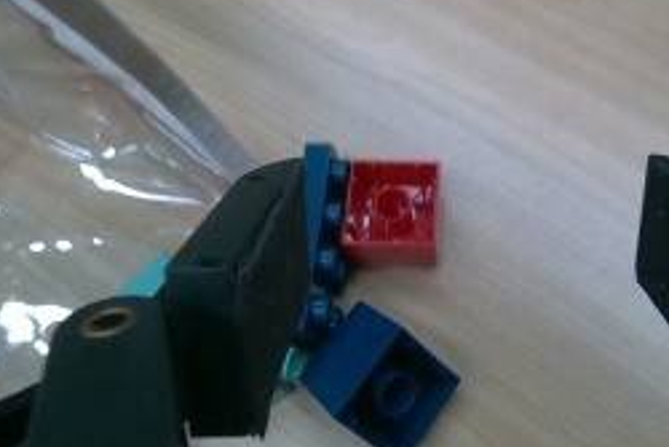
How much is the width of the hollow square block at x=375, y=376? Round it.
Answer: about 4 centimeters
distance camera the hollow square block at x=375, y=376
Round it.
Answer: about 17 centimeters
